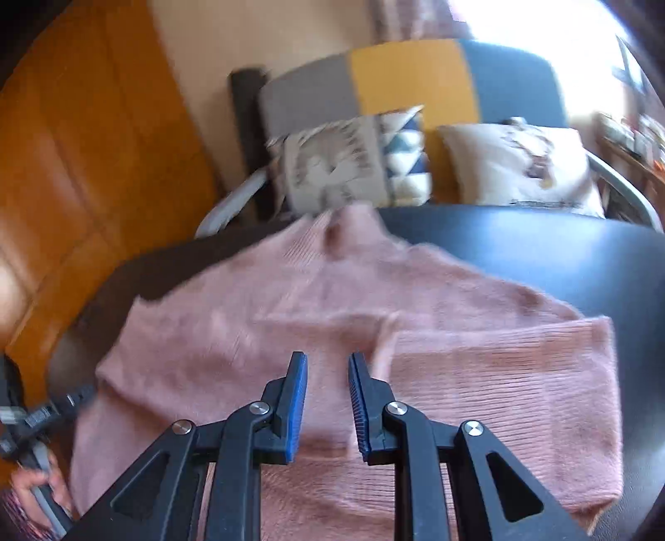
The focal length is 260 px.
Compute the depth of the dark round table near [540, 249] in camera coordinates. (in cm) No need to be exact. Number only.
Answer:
21
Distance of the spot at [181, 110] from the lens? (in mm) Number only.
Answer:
929
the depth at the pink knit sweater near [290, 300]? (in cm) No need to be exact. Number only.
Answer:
24
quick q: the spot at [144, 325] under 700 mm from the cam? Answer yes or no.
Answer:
Yes
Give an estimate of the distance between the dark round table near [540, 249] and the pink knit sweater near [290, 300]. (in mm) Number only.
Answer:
284
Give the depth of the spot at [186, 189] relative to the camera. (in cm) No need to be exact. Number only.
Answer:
106
